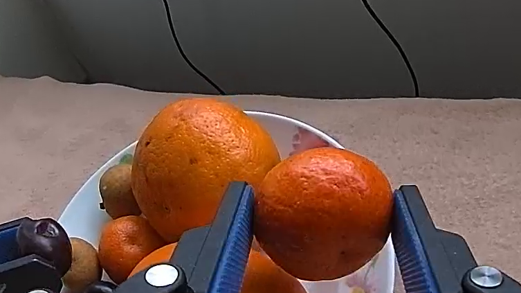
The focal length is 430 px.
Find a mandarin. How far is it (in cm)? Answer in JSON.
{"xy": [323, 212], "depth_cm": 10.4}
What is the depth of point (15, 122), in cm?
33.5
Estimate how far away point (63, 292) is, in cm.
16.7
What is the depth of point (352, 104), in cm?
25.6
